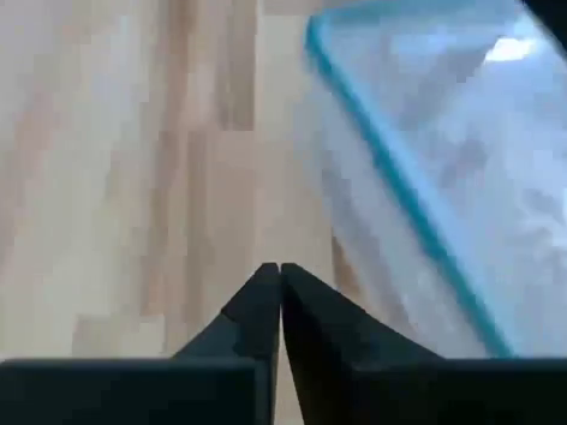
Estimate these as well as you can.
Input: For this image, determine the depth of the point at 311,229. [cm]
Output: around 26.8 cm
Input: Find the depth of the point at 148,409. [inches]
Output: around 1.3 in
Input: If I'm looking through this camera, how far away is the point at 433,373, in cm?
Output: around 3.9 cm
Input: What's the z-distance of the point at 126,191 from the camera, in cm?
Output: around 25.9 cm
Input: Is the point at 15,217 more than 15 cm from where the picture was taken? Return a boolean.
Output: true
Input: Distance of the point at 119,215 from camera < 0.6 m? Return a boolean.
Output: true
